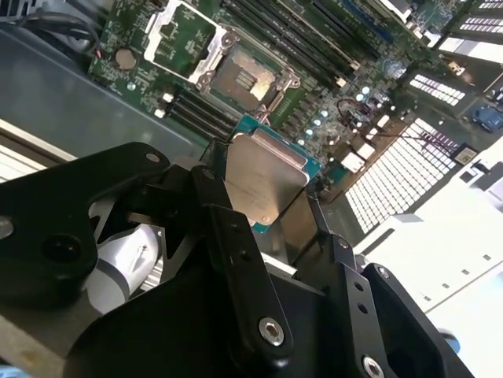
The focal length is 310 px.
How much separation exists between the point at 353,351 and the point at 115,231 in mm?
72

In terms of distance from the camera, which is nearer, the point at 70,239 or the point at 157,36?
the point at 70,239

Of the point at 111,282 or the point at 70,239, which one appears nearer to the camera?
the point at 70,239

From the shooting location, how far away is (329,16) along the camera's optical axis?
302mm

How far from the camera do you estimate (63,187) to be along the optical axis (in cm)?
7.6

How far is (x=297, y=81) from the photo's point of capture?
333 millimetres

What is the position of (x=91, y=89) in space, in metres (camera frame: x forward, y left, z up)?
(0.335, 0.173, 0.107)

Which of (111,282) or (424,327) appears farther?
(111,282)

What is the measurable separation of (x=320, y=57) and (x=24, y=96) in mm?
325

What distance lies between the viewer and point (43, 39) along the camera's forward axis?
0.330 m

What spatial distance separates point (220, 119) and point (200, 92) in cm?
3.7

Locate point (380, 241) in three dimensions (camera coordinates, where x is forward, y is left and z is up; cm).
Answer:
(27.7, -11.6, -4.7)

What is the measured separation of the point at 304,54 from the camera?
317 mm

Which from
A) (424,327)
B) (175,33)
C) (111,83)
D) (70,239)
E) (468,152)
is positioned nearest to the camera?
(70,239)

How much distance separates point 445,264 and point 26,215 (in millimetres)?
593

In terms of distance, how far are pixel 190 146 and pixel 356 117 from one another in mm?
193

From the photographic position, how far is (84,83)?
0.332 metres

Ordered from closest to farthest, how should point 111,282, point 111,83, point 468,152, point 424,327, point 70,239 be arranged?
point 70,239, point 424,327, point 468,152, point 111,83, point 111,282

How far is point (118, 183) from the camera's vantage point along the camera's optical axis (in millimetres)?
86

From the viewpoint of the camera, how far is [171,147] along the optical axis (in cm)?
36.2

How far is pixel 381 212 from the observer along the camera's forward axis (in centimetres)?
28.5

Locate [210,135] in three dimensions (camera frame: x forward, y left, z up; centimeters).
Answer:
(36.4, 4.7, 6.1)

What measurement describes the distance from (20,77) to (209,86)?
0.666 ft
